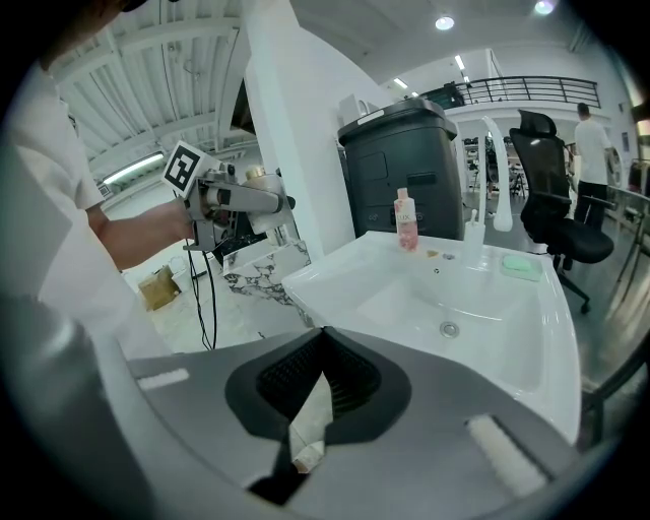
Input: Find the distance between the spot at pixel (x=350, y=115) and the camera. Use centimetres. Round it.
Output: 148 centimetres
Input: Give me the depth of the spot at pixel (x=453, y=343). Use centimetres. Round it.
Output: 31 centimetres
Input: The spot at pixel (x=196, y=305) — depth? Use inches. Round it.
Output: 81 inches
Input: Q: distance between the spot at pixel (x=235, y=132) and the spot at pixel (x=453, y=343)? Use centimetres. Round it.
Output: 383 centimetres
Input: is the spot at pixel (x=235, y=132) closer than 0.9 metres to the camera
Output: no
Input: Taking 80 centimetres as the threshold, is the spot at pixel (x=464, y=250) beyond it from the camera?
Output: no
